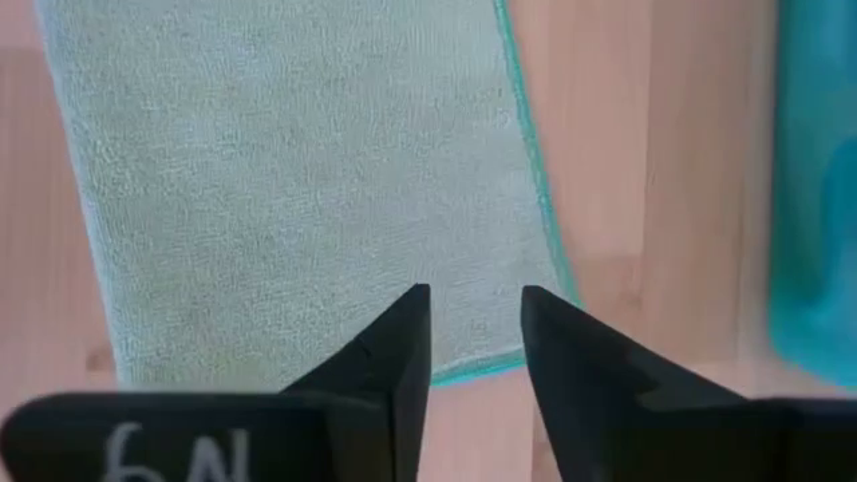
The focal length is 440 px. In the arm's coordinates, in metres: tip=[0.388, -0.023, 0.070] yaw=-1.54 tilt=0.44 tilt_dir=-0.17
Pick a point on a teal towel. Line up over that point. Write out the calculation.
Teal towel: at (304, 147)
Going straight down, the gripper lands at: (434, 296)
Offset right in the picture ≈ -0.055 m
Offset up in the picture ≈ 0.062 m
Picture right, in the arm's axes = (cos(yaw), sin(yaw)) = (cos(-1.54), sin(-1.54)) = (0.031, -1.000)
Picture up, in the arm's axes = (-sin(yaw), cos(yaw)) = (1.000, 0.031)
Move = offset right × picture right + offset up × picture up = -0.055 × (0.031, -1.000) + 0.062 × (1.000, 0.031) = (0.060, 0.057) m
New position = tip + move = (0.388, -0.023) + (0.060, 0.057) = (0.448, 0.034) m
Length of the move = √(0.060² + 0.057²) = 0.083 m
Lined up before moving (within 0.02 m)? 0.083 ≥ 0.02, so no
